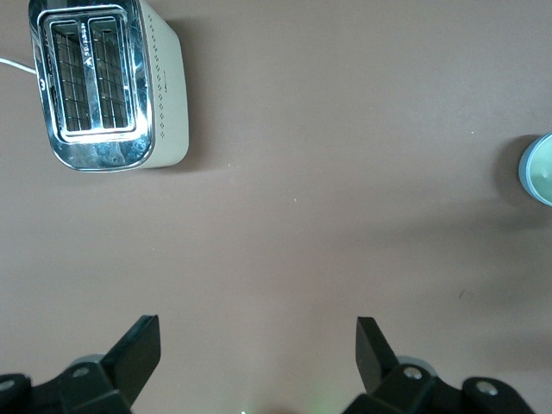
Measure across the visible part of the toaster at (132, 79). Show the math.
Real size ≈ 21.2 cm
Endpoints: (39, 89), (184, 75)
Size in the image = sqrt((184 - 39)^2 + (89 - 75)^2) = 146 px
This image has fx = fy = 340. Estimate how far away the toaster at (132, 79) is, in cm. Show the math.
Depth = focal length * real size / size in the image = 340 * 21.2 / 146 = 49.4 cm
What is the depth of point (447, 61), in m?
0.58
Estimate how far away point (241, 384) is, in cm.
69.1
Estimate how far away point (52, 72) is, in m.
0.45
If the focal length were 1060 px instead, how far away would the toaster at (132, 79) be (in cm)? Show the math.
Depth = focal length * real size / size in the image = 1060 * 21.2 / 146 = 153.9 cm
